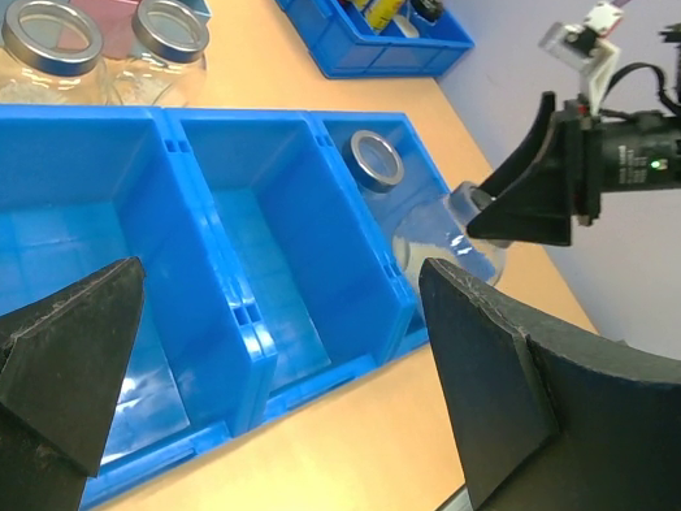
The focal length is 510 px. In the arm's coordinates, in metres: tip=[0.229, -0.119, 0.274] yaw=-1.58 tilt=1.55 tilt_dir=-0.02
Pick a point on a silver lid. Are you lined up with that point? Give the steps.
Silver lid: at (47, 34)
Where the gripper would land if lowered vertically: (77, 451)
Gap right in the image ≈ -0.109 m
Gap up in the image ≈ 0.251 m
Image right, in the arm's axes = (cos(yaw), sin(yaw)) = (cos(-1.58), sin(-1.58)) = (-0.009, -1.000)
Image up, in the arm's axes = (-sin(yaw), cos(yaw)) = (1.000, -0.009)
Move = gap right × image right + gap up × image up = -0.109 × (-0.009, -1.000) + 0.251 × (1.000, -0.009) = (0.252, 0.107) m
Target = tip + move = (0.229, -0.119) + (0.252, 0.107) = (0.481, -0.012) m
Distance to move = √(0.252² + 0.107²) = 0.274 m
Lined up (within 0.02 m)? 0.274 ≥ 0.02, so no
